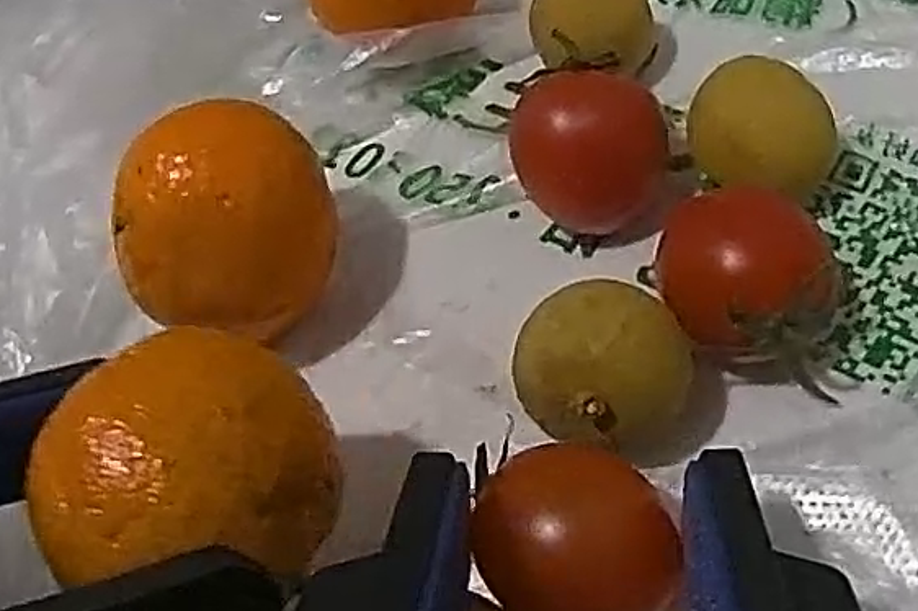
In a left-to-right mirrored copy of this picture, which half holds the orange located at x=188, y=441: right or left? Answer in JSON.
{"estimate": "right"}
If a cursor moved straight across the picture from right to left, would it pass the orange located at x=188, y=441 before the red tomato located at x=588, y=131? Answer in JSON.
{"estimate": "no"}
